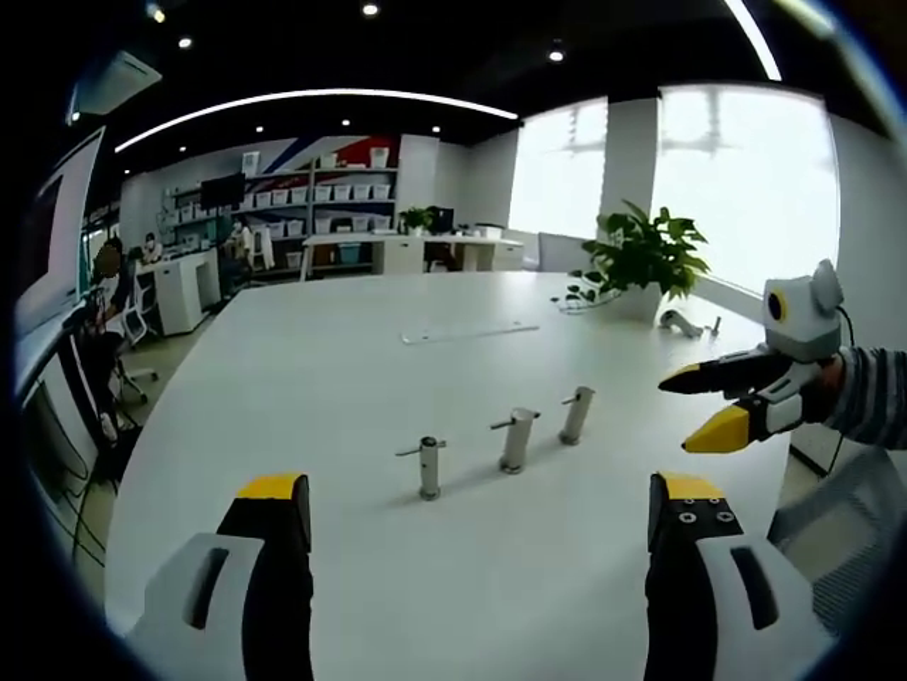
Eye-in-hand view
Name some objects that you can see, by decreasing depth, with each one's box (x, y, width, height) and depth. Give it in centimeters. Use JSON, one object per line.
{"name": "white storage bin", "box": [370, 148, 20, 21], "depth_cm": 426.4}
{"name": "white storage bin", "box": [333, 184, 18, 17], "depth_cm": 414.3}
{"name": "white storage bin", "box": [315, 184, 17, 17], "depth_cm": 398.1}
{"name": "white storage bin", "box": [291, 187, 17, 17], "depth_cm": 381.1}
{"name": "green potted plant", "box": [400, 207, 34, 29], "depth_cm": 318.1}
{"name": "white desk", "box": [300, 233, 223, 48], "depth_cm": 273.1}
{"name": "white office chair", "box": [539, 233, 52, 39], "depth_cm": 174.4}
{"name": "green potted plant", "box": [565, 200, 144, 122], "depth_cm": 73.7}
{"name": "white desk", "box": [105, 272, 683, 409], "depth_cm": 28.8}

